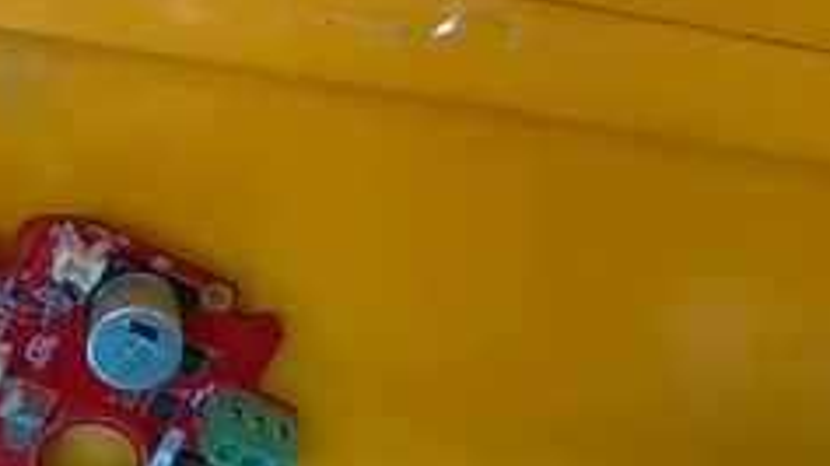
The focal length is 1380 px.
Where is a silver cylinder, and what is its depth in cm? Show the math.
Location: (131, 331)
Opposite edges: (136, 275), (136, 390)
Size in pixels = 390 - 275 = 115 px
Real size ≈ 2.0 cm
Depth = focal length · real size / size in pixels = 1380 · 2.0 / 115 = 24.0 cm
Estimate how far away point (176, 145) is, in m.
0.249
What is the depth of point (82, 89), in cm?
24.4
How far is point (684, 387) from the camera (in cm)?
27.0
